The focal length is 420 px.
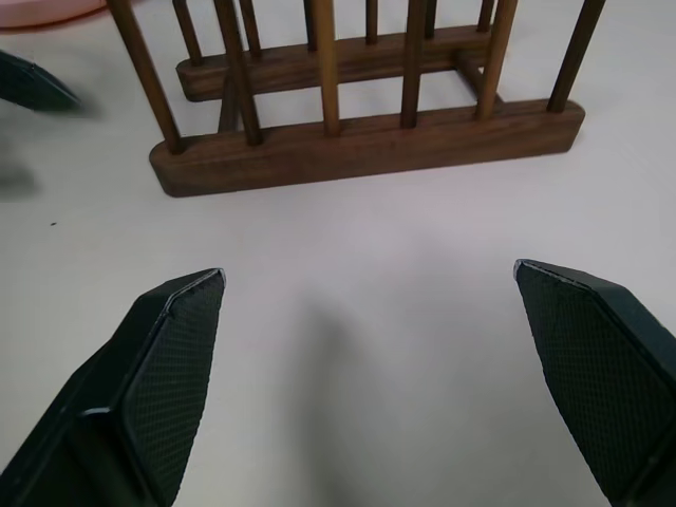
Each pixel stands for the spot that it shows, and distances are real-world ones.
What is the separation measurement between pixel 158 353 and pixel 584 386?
73 mm

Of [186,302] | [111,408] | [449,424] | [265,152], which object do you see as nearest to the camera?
[111,408]

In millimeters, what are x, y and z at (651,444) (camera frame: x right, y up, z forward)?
(45, -27, 59)

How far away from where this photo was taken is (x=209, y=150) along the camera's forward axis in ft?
0.654

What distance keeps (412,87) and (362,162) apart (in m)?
0.041

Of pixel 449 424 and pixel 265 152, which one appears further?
pixel 265 152

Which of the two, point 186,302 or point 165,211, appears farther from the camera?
point 165,211

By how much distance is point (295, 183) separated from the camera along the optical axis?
0.210 metres

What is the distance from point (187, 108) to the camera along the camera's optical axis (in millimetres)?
278

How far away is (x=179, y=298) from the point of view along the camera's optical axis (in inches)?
2.95

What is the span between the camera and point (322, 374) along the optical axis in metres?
0.142

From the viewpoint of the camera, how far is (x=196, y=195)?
21.4 cm

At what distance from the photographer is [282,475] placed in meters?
0.122

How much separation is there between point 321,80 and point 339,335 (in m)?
0.106

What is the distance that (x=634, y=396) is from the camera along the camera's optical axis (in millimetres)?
62

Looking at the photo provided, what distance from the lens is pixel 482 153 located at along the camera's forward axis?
208 millimetres

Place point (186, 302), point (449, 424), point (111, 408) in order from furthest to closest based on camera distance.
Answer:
point (449, 424)
point (186, 302)
point (111, 408)

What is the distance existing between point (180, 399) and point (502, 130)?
0.622ft

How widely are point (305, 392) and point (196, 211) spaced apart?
0.111 metres

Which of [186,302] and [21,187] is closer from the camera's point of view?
[186,302]

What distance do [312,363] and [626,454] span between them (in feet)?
0.319

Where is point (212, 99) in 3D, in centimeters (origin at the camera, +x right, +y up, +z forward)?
(-8.2, 10.4, 28.0)

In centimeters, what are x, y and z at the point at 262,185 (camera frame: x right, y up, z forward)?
(-3.6, 3.4, 20.9)
